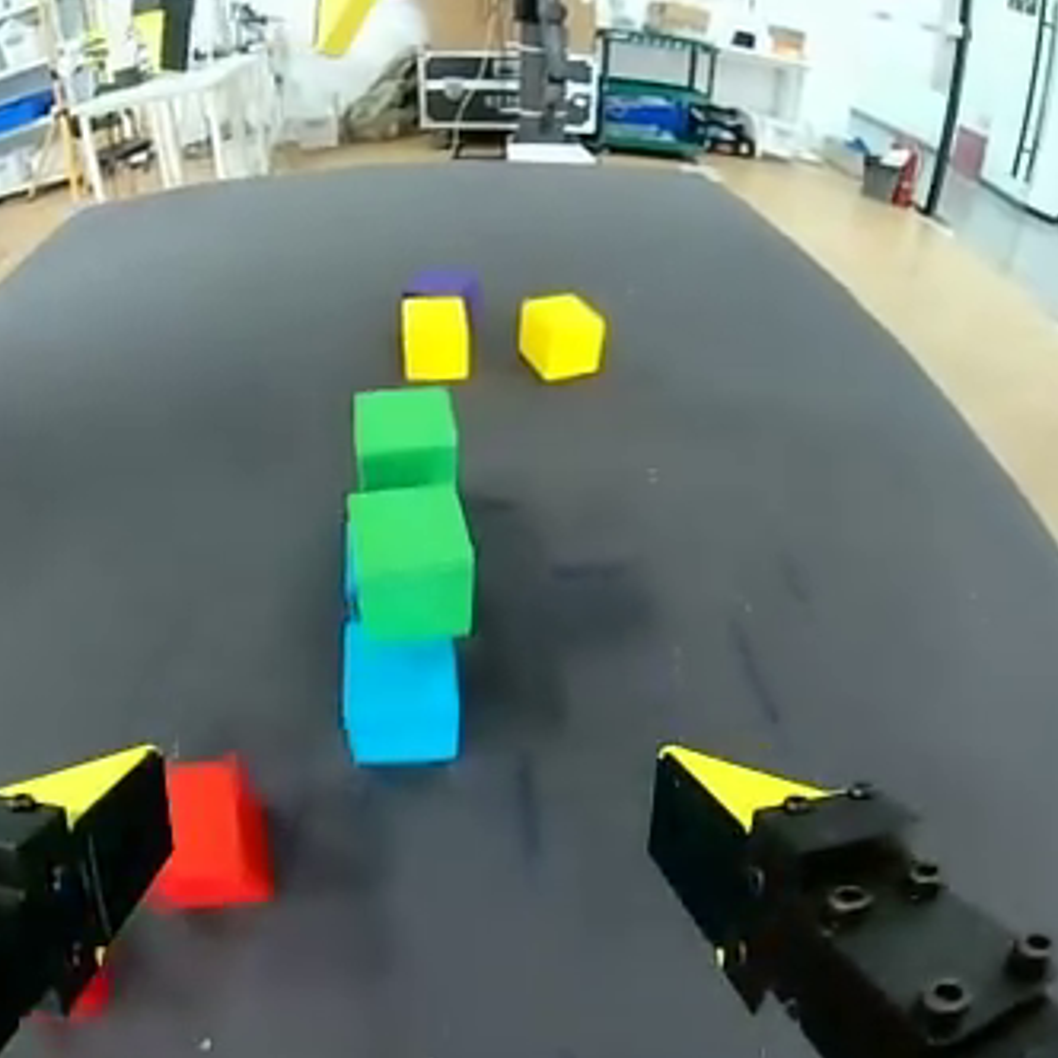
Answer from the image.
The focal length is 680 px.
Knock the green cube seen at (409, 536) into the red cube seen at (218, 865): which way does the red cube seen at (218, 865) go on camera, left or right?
Left.
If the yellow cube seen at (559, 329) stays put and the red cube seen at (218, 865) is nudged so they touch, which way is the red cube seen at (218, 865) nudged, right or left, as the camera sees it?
Right.
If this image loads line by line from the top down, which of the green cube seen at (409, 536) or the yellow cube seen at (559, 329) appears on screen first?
The yellow cube.
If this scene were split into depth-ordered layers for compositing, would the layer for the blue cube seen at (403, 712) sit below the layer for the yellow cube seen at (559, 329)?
No.
